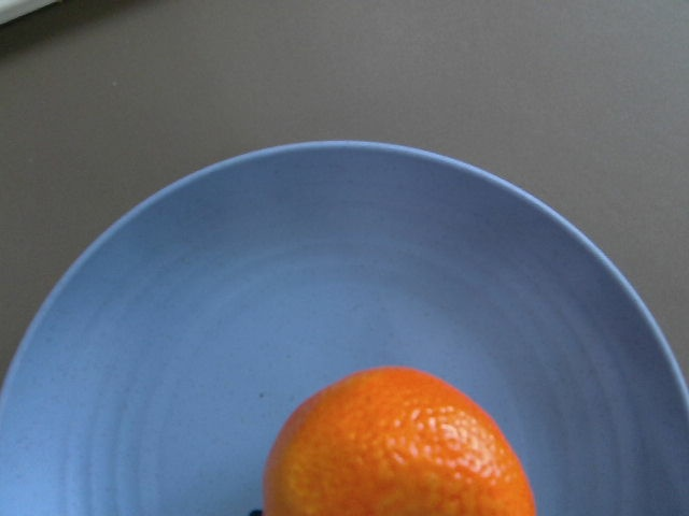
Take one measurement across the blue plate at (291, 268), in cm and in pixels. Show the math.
Real size ≈ 21.2 cm
Edge pixels: (29, 328), (658, 328)
Size in the image = 658 − 29 = 629 px
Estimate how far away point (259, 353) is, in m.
0.184
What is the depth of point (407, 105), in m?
0.199
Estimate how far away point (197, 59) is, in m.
0.202
